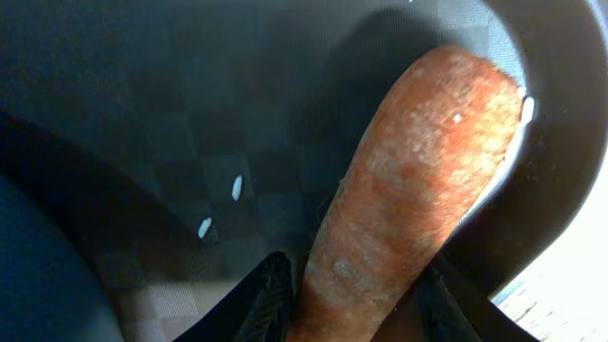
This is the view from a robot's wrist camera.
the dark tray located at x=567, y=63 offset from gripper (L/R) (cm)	right: 4.8
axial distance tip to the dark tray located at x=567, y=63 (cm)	0.8
